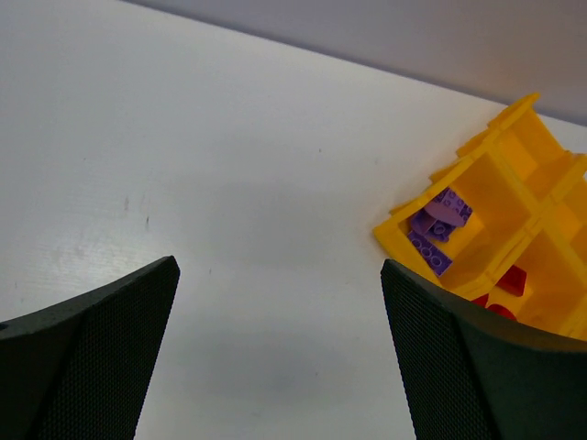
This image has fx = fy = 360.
Depth comparison between pixel (x=276, y=143) and pixel (x=423, y=334): which is farther?
In terms of distance to the camera, between pixel (x=276, y=143) and pixel (x=423, y=334) the larger belongs to pixel (x=276, y=143).

How distant is pixel (x=57, y=266) from pixel (x=512, y=197)?
The distance separating pixel (x=512, y=197) and pixel (x=57, y=266) is roughly 52.5 cm.

Looking at this photo, what's the depth of pixel (x=57, y=266)?
Pixel (x=57, y=266) lies at roughly 34.8 cm from the camera.

Pixel (x=463, y=24) — depth?
The z-distance from the camera to pixel (x=463, y=24) is 43.9 cm.

Distance of pixel (x=415, y=60) from the lens?
Pixel (x=415, y=60) lies at roughly 50.5 cm from the camera.

Along the viewing direction, how far away is pixel (x=514, y=59)?
The image puts pixel (x=514, y=59) at a depth of 49.1 cm.

